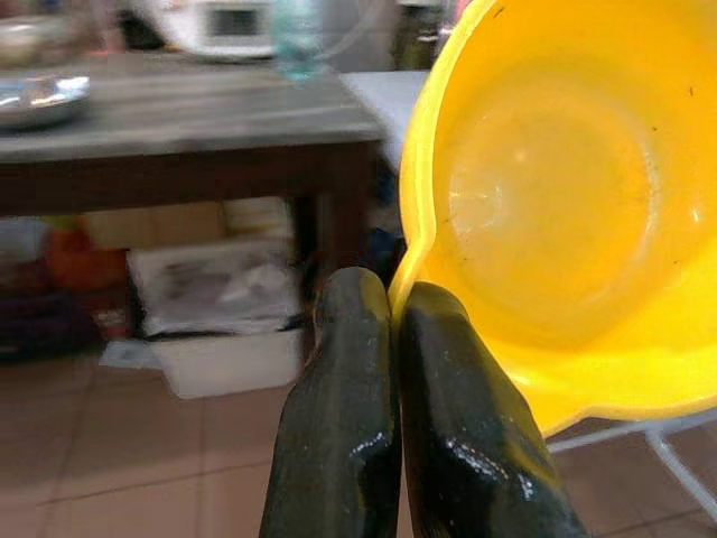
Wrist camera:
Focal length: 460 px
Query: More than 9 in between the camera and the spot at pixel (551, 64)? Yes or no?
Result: No.
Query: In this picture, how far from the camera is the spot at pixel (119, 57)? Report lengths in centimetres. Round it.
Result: Approx. 89 cm.
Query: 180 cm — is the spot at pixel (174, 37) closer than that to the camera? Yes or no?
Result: Yes.
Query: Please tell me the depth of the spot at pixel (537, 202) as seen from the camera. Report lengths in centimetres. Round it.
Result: Approx. 15 cm.
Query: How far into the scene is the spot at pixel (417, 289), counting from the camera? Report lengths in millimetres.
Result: Approx. 87 mm.
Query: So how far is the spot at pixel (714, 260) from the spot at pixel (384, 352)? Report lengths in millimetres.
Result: Approx. 134 mm.
